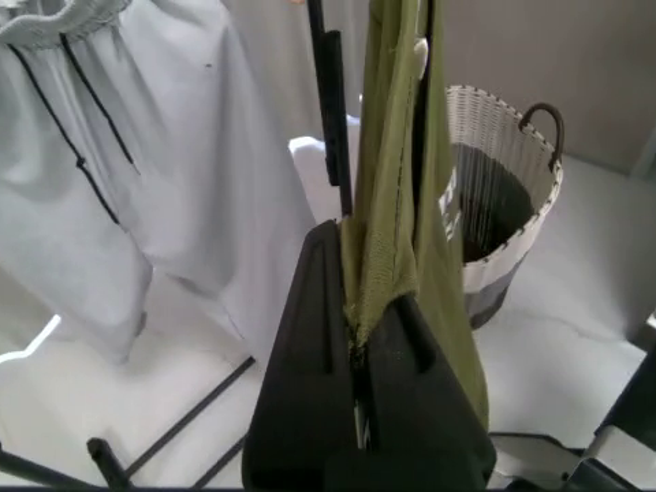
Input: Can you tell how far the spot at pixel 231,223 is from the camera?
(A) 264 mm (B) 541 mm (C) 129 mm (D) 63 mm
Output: (B) 541 mm
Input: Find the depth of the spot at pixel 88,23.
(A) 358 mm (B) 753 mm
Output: (A) 358 mm
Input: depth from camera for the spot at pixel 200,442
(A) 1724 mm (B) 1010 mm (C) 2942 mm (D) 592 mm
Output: (B) 1010 mm
